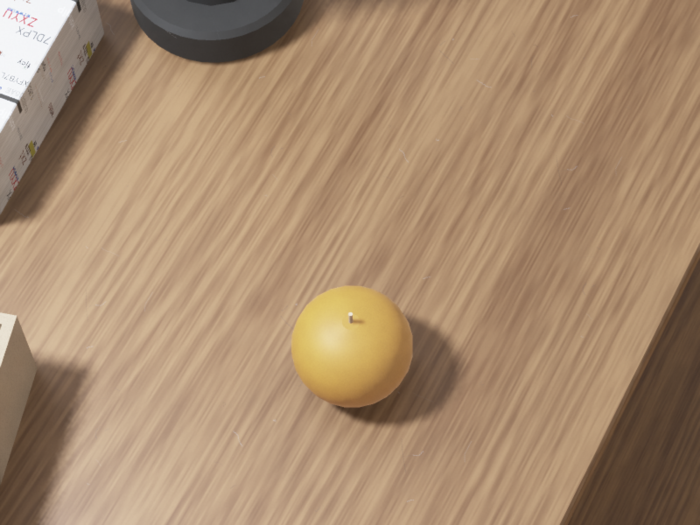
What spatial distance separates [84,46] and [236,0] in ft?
0.354

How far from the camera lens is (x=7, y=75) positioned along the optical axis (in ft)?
4.158

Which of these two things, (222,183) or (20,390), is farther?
(222,183)

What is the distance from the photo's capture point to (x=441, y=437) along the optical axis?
1.216 m

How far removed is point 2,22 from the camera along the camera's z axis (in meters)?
1.287

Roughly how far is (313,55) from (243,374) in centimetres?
24.2

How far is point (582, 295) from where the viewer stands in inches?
49.56

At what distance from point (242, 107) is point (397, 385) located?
9.64 inches

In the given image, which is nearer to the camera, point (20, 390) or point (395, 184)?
point (20, 390)

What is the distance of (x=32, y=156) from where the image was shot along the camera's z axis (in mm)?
1314

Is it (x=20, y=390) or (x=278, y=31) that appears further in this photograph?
(x=278, y=31)

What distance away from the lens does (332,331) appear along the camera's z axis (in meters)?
1.176

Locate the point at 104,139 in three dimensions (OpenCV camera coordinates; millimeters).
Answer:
(-165, -82, 1321)

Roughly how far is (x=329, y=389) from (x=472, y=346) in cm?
11.1

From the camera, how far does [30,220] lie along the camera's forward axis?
1.294m

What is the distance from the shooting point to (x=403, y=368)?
1193 mm

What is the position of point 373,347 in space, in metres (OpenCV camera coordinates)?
(0.014, 0.051, 1.174)

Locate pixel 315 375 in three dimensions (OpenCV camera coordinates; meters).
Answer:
(-0.021, 0.068, 1.183)

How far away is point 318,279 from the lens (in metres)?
1.269

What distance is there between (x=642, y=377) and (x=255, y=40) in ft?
3.085

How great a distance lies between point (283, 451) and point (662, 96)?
14.10 inches
